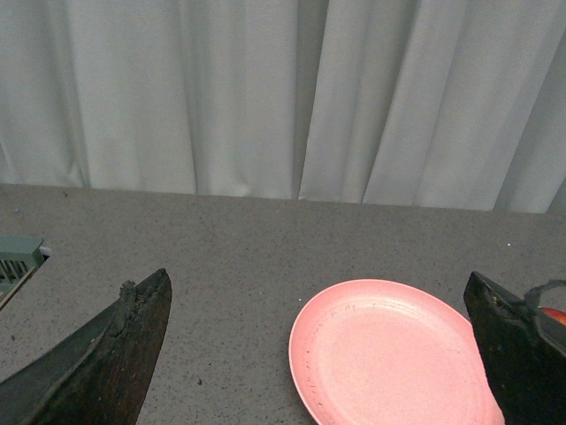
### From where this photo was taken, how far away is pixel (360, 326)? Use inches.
17.2 in

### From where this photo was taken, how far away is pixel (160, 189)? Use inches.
27.5 in

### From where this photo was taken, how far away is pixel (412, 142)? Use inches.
24.5 in

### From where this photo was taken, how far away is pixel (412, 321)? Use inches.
17.6 in

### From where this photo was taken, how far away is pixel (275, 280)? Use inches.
20.1 in

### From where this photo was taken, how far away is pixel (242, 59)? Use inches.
22.2 in

